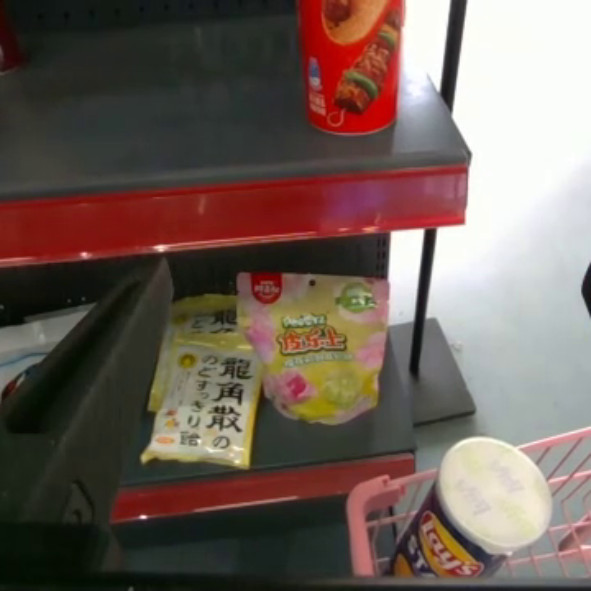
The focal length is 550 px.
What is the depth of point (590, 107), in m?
2.341
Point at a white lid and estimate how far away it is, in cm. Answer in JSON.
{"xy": [493, 491], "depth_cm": 31.7}
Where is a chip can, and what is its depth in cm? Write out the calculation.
Position in the image: (352, 43)
Edge pixels: (302, 67), (399, 67)
Span in the image = 399 − 302 = 97 px
Physical span ≈ 6.2 cm
Depth = focal length × physical span / span in the image = 550 × 6.2 / 97 = 35.2 cm
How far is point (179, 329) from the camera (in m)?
0.763
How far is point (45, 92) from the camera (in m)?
0.435
